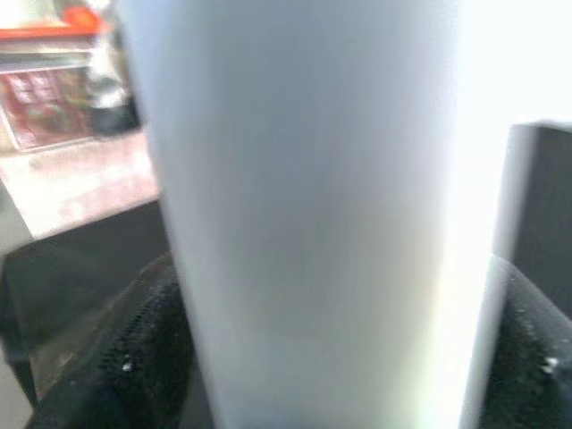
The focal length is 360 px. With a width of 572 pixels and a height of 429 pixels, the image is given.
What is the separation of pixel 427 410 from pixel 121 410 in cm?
5.1

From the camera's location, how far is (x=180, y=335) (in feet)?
0.226

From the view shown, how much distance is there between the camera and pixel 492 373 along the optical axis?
6.6 centimetres

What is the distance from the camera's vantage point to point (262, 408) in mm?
65

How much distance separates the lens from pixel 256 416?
0.066m

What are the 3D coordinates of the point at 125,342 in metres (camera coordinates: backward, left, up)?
(-0.061, 0.027, -0.022)

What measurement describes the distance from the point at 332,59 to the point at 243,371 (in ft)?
0.173

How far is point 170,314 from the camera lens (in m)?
0.067

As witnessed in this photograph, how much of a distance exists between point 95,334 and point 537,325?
0.248 feet

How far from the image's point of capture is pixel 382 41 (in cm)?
4.4

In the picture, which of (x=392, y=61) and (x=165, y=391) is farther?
(x=165, y=391)

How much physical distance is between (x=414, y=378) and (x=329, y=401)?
1.5 cm

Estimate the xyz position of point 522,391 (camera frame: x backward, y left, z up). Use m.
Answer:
(-0.061, -0.040, -0.030)

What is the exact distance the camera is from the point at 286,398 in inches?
2.47

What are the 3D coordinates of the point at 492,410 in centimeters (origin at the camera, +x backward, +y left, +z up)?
(-6.5, -3.7, -3.5)

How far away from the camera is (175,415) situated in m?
0.068

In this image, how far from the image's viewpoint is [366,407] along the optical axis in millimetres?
61
